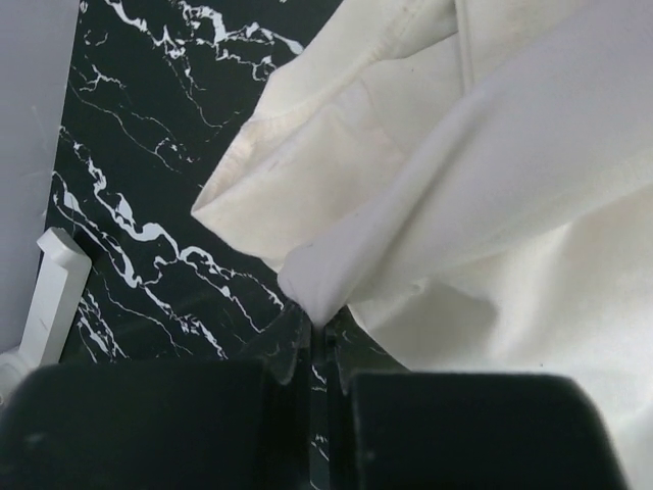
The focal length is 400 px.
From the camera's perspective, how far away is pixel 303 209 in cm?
19.3

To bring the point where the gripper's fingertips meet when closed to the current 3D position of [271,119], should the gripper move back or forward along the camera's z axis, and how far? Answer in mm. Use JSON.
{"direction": "forward", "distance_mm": 37}

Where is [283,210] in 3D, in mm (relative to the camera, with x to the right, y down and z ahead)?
(-23, -19, 200)

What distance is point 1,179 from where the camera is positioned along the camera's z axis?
0.906ft

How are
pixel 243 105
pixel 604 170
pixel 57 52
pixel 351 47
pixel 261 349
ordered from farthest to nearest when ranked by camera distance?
1. pixel 57 52
2. pixel 243 105
3. pixel 351 47
4. pixel 604 170
5. pixel 261 349

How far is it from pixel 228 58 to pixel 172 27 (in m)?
0.042

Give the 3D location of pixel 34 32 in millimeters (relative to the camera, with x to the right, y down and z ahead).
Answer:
(-177, -131, 238)

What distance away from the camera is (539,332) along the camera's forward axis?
0.539ft

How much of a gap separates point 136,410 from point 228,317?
0.233m

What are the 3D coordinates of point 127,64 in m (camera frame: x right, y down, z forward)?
(-0.122, -0.112, 0.240)

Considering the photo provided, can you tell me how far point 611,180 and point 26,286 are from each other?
43.0 centimetres

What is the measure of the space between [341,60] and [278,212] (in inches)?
3.06

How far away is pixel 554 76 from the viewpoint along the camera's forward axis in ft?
0.419

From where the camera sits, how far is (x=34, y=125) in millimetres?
270

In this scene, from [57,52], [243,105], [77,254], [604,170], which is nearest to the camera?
[604,170]

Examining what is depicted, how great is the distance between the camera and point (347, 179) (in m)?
0.177

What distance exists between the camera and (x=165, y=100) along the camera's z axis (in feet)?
0.766

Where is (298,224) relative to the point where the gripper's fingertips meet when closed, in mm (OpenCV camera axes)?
(-13, -31, 47)

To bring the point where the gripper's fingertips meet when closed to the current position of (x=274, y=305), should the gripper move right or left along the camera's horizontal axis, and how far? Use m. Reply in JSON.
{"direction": "left", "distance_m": 0.030}

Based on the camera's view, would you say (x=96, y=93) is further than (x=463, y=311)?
Yes

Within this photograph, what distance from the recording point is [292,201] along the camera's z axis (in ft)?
0.644

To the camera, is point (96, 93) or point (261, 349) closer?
point (261, 349)

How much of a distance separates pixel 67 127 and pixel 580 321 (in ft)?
1.093

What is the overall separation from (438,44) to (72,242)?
286mm

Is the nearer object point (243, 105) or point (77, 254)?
point (243, 105)

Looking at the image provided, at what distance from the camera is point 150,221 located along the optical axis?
26.7cm

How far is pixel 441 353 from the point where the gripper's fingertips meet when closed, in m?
0.065
